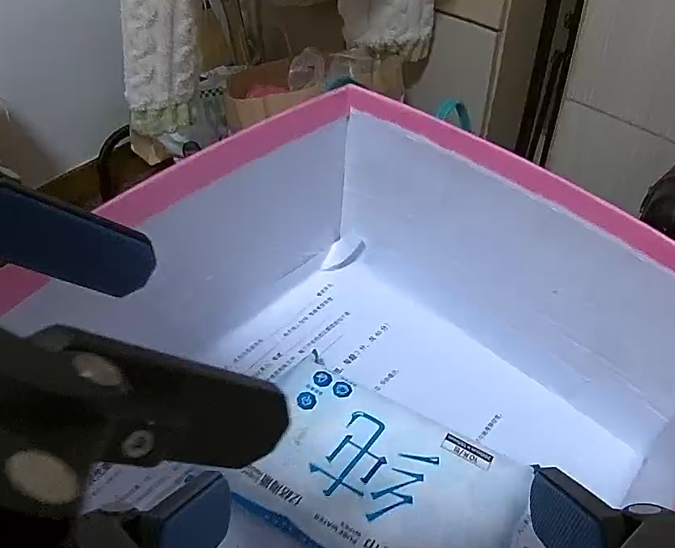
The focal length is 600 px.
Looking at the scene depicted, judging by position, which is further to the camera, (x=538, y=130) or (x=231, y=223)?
(x=538, y=130)

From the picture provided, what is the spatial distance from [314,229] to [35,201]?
192mm

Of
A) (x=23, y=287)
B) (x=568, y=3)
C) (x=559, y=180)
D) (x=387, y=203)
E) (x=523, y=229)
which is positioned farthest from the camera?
(x=568, y=3)

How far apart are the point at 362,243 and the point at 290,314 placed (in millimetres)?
54

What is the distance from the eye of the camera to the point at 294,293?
326 millimetres

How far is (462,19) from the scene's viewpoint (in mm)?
1065

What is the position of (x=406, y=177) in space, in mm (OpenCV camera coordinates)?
(32, -45, 281)

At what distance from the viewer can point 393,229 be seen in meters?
0.30

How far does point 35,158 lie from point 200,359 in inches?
50.73

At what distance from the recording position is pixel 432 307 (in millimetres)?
312

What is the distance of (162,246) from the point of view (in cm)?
23.5

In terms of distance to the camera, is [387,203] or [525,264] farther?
[387,203]

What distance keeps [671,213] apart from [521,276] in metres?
0.55

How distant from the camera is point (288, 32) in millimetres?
1271

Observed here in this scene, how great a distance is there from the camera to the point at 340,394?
252mm

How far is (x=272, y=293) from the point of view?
1.029 ft

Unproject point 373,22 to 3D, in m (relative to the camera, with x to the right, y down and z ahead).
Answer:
(0.060, -0.469, 1.056)

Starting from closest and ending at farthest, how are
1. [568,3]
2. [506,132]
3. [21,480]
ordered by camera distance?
[21,480] < [568,3] < [506,132]

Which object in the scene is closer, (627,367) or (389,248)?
(627,367)

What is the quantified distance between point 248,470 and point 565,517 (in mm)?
146

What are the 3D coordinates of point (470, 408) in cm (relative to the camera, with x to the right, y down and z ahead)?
(6.3, 6.3, 27.6)

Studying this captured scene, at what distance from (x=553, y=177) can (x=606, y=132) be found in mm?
771

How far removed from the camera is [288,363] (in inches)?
11.50
